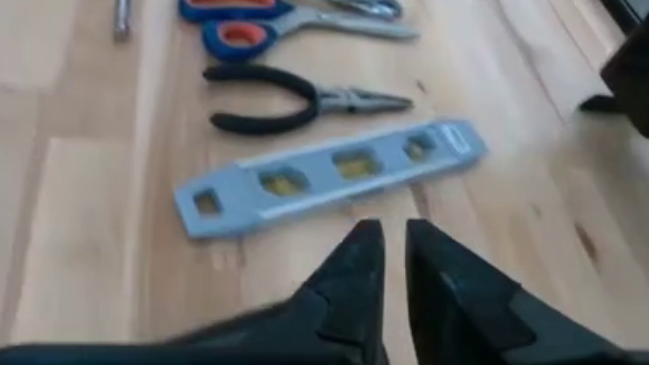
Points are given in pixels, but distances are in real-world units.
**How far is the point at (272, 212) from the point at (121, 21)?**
Roughly 17.7 cm

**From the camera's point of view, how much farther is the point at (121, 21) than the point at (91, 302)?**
Roughly 10.1 cm

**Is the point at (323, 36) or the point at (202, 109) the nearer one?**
The point at (202, 109)

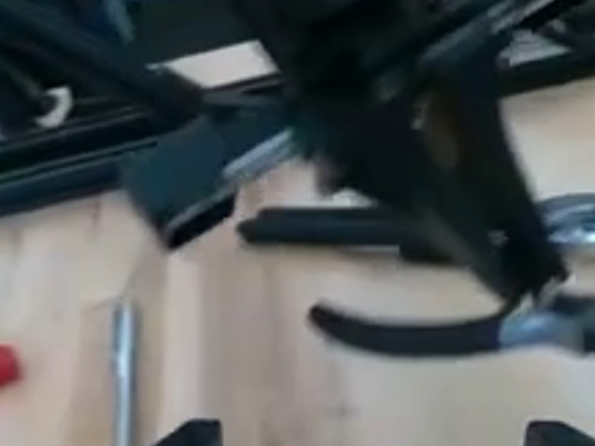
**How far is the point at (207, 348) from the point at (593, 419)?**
Roughly 17.7 cm

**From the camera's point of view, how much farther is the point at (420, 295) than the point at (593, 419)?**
Roughly 8.3 cm

